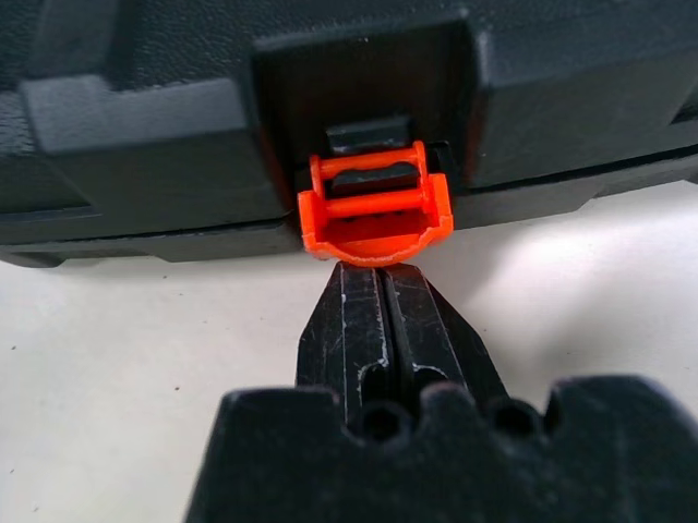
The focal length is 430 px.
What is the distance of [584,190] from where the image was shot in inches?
3.64

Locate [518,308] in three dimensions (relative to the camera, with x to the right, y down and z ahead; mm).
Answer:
(45, 13, 113)

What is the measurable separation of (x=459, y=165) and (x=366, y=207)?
0.063ft

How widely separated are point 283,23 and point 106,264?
0.11 meters

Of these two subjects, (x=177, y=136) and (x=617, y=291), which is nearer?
(x=177, y=136)

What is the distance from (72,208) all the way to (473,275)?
0.316ft

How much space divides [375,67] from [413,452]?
0.05 m

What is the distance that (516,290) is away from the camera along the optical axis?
11.5 centimetres

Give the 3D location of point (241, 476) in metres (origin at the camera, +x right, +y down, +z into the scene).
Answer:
(-0.012, 0.025, 0.049)

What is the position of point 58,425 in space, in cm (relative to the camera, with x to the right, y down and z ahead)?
(-8.4, 4.9, 12.5)

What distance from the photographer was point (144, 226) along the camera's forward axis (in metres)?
0.09

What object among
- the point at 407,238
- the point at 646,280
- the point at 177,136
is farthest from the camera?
the point at 646,280

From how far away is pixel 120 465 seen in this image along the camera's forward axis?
0.12m

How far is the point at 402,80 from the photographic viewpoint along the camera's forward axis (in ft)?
0.22

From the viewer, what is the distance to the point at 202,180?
0.242 feet

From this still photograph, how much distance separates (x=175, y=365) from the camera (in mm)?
126

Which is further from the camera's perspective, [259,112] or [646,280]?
[646,280]

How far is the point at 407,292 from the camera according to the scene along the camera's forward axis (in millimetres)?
82

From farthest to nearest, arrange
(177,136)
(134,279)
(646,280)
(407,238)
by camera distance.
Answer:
(134,279), (646,280), (407,238), (177,136)

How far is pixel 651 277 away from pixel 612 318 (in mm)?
16

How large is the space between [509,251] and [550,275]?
0.01 meters

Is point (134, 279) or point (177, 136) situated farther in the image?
point (134, 279)

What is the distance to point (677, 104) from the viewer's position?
6.8 cm
